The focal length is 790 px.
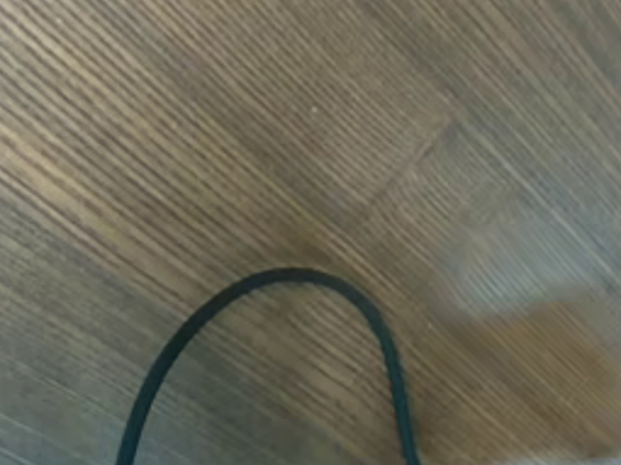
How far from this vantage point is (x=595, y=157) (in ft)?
0.903

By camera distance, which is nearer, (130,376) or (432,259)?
(130,376)

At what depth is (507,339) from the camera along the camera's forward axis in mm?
286

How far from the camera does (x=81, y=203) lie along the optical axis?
0.206 m

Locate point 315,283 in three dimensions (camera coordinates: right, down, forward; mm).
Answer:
(1, 15, 244)

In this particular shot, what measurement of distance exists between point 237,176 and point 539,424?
0.162 m

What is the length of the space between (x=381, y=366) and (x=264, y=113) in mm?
97

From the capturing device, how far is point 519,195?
0.267m

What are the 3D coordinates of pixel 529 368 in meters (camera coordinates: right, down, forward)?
(0.079, 0.049, 0.294)

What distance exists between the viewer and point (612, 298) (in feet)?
0.986

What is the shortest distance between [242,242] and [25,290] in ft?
0.201

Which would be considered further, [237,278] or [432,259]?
[432,259]

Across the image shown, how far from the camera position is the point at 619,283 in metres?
0.300

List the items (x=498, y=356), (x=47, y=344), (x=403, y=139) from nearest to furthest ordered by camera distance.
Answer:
(x=47, y=344), (x=403, y=139), (x=498, y=356)

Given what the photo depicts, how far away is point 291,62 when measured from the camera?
0.218 metres

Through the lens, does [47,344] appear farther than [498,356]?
No

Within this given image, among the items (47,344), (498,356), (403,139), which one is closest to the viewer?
(47,344)

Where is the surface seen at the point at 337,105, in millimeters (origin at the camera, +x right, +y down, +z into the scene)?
(7, -37, 228)

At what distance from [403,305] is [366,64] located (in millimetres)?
81

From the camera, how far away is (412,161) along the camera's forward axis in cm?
24.5

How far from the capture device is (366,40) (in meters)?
0.225

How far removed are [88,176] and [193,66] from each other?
0.040 meters

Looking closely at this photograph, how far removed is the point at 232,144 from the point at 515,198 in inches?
4.03
